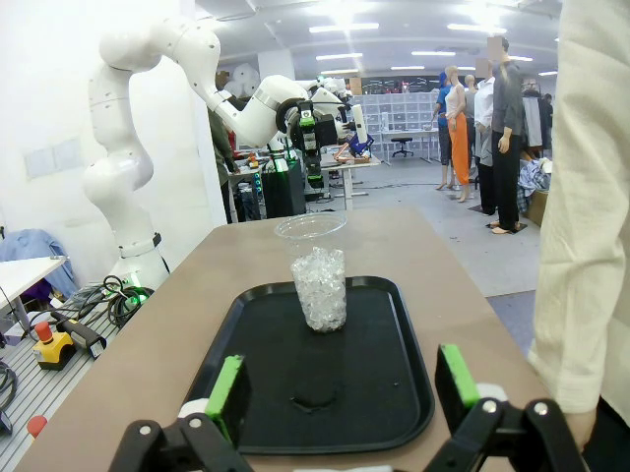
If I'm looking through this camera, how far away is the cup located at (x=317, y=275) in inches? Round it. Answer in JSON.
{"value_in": 17}
